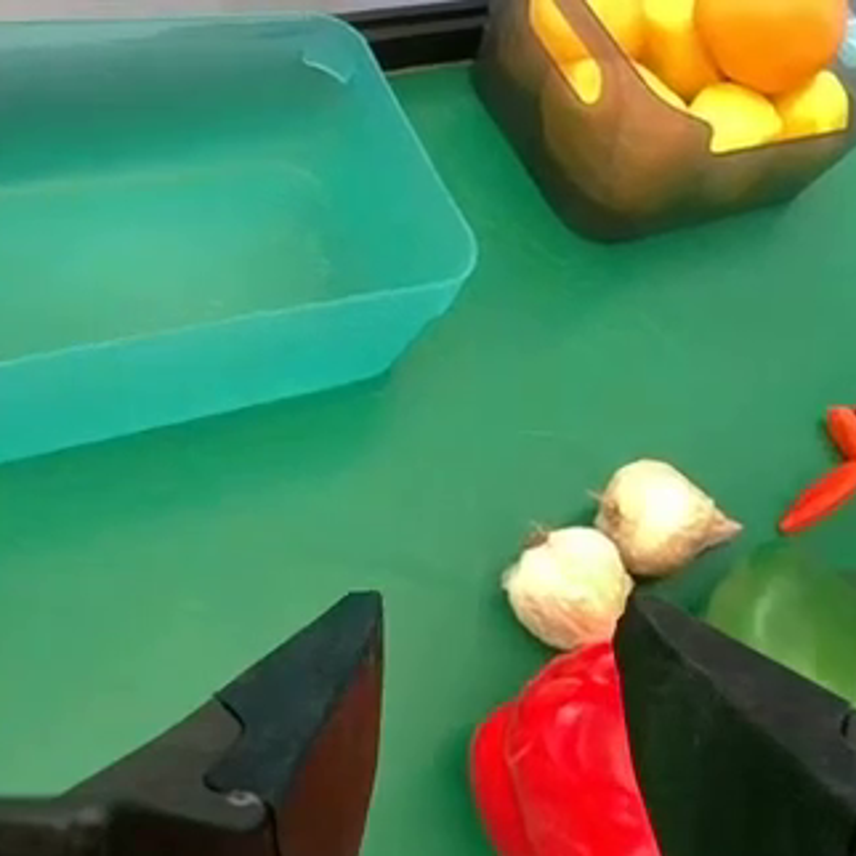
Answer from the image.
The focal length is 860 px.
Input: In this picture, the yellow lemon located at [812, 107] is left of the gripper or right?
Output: right
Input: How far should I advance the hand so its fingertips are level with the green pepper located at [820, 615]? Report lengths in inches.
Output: 5.5 inches
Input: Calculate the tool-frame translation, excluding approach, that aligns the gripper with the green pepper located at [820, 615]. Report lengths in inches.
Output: 4.7 inches right, 2.9 inches down
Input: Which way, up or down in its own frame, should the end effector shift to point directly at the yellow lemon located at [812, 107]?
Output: up
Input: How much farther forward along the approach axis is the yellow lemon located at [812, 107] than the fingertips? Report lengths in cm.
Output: 36.4 centimeters
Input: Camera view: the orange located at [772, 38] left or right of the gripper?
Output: right
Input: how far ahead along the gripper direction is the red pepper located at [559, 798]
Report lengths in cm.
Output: 8.4 centimeters
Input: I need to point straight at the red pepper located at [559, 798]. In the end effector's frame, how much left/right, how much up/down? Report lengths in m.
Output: 0.031 meters right, 0.096 meters down
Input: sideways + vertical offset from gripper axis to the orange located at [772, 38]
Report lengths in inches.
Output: 6.3 inches right, 4.5 inches up
